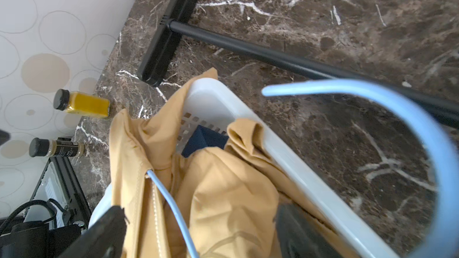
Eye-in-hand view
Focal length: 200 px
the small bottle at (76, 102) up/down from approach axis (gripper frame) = down: 10 cm
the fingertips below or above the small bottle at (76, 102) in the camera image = below
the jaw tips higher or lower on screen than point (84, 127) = lower
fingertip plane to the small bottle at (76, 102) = 31 cm
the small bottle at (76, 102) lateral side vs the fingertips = left
